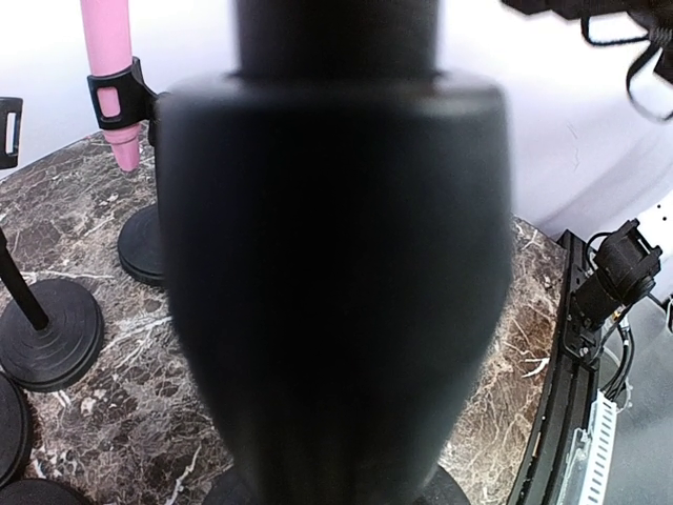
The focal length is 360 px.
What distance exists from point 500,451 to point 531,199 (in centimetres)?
64.9

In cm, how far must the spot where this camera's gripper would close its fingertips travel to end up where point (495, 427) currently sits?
27.7

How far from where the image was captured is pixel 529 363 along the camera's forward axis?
35.3 centimetres

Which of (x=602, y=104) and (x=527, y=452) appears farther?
(x=602, y=104)

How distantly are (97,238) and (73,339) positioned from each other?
0.14 metres

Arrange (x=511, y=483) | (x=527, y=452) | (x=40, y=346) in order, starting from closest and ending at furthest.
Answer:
(x=511, y=483)
(x=40, y=346)
(x=527, y=452)

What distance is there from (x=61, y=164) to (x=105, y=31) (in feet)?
1.07

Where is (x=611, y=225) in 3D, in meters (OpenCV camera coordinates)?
(0.529, -0.053, 0.527)

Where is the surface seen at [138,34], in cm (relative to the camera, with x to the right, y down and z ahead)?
(-30.2, -35.0, 44.7)

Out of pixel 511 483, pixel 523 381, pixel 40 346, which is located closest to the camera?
pixel 511 483

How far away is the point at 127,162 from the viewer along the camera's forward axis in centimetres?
26.3

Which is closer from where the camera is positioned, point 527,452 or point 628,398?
point 527,452

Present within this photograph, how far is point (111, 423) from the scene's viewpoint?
0.734 feet

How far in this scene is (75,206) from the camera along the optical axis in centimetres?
36.0

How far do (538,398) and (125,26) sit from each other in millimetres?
497

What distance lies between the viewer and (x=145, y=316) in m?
0.30

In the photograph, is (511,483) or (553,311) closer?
(511,483)

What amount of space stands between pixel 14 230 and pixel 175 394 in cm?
28.8

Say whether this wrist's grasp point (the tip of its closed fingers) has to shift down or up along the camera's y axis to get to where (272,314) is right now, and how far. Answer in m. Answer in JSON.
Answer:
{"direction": "up", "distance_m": 0.047}

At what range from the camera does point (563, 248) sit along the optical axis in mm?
534

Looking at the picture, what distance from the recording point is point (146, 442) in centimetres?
22.3

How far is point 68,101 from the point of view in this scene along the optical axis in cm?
41.6

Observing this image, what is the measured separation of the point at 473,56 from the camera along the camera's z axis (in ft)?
1.75

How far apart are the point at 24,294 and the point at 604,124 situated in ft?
2.55

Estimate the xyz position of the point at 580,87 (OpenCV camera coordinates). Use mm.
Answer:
(417, -273, 448)

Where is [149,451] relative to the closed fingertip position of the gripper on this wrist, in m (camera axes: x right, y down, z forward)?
(-0.135, 0.093, 0.126)

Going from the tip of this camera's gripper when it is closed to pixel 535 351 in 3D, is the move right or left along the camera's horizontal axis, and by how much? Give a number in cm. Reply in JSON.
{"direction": "right", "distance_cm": 24.3}
